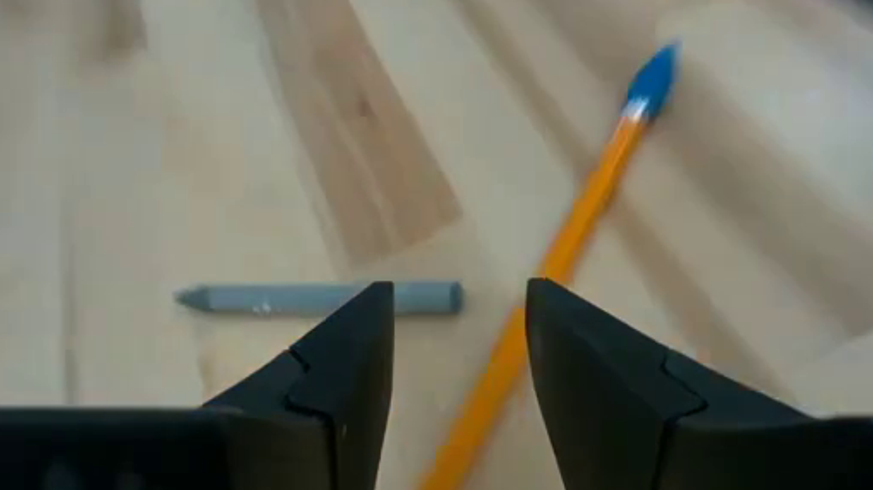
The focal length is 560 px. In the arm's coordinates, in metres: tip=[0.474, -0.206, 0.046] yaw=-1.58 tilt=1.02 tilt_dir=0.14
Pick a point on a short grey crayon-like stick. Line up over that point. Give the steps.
Short grey crayon-like stick: at (318, 297)
Going straight down, the gripper lands at: (487, 378)
Gap right in the image: about -0.046 m
Gap up in the image: about 0.026 m
Image right, in the arm's axes = (cos(yaw), sin(yaw)) = (cos(-1.58), sin(-1.58)) = (-0.009, -1.000)
Image up, in the arm's axes = (-sin(yaw), cos(yaw)) = (1.000, -0.009)
Move = gap right * image right + gap up * image up = -0.046 * (-0.009, -1.000) + 0.026 * (1.000, -0.009) = (0.026, 0.046) m
New position = tip + move = (0.474, -0.206) + (0.026, 0.046) = (0.500, -0.160) m
Distance to move = sqrt(0.026^2 + 0.046^2) = 0.053 m
Already lined up (within 0.02 m)? 0.053 >= 0.02, so no
